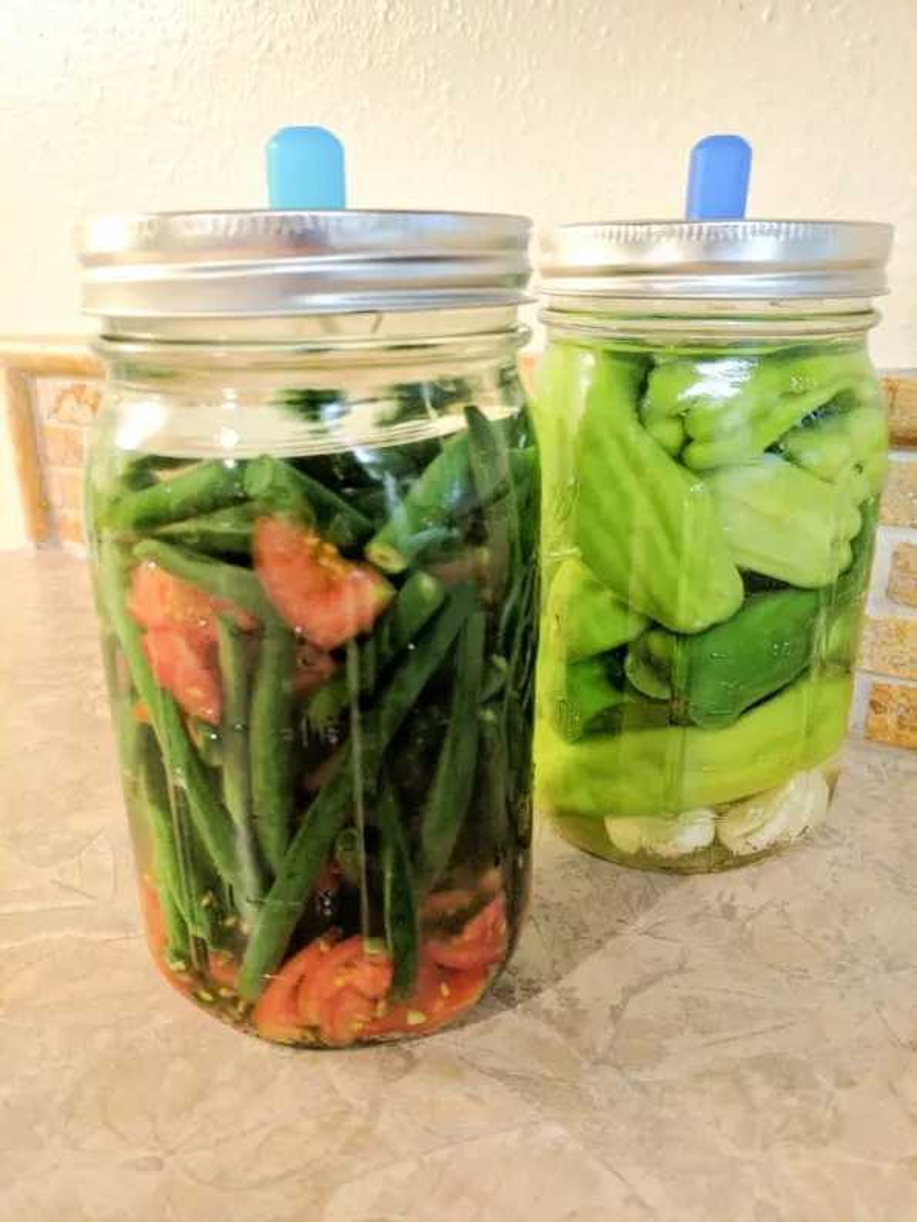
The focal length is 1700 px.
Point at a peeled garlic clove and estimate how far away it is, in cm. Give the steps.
Location: (663, 832)
Edges: (609, 835), (715, 831)
Apparent span = sqrt((715 - 609)^2 + (835 - 831)^2) = 106 px
Actual span: about 2.8 cm
Depth = focal length * actual span / apparent span = 1700 * 2.8 / 106 = 44.9 cm
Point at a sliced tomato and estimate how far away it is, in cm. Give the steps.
Location: (316, 583)
Edges: (255, 533), (370, 626)
Apparent span = sqrt((370 - 255)^2 + (626 - 533)^2) = 148 px
Actual span: about 3.0 cm
Depth = focal length * actual span / apparent span = 1700 * 3.0 / 148 = 34.5 cm
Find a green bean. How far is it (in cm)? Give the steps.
Location: (341, 799)
Edges: (239, 990), (464, 586)
Apparent span = sqrt((464 - 239)^2 + (990 - 586)^2) = 462 px
Actual span: about 9.8 cm
Depth = focal length * actual span / apparent span = 1700 * 9.8 / 462 = 36.1 cm
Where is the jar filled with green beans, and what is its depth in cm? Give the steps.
Location: (319, 606)
Edges: (295, 218), (344, 1044)
Apparent span = sqrt((344 - 295)^2 + (1044 - 218)^2) = 827 px
Actual span: about 17.4 cm
Depth = focal length * actual span / apparent span = 1700 * 17.4 / 827 = 35.8 cm
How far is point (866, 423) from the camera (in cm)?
43.3
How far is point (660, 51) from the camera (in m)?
0.51
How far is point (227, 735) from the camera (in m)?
0.36
